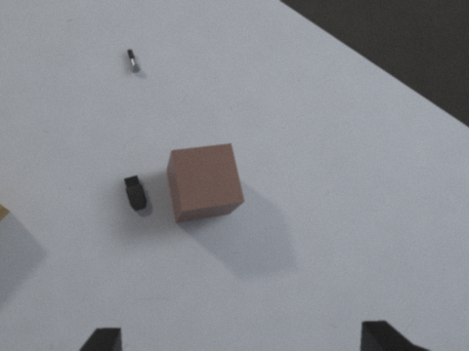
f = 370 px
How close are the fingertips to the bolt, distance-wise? 36.0 centimetres
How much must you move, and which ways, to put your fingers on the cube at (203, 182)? 1.1 centimetres left; 0.0 centimetres up; 22.6 centimetres forward
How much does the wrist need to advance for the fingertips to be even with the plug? 26.0 centimetres
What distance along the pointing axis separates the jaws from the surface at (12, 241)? 22.8 centimetres
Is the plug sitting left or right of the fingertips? Left
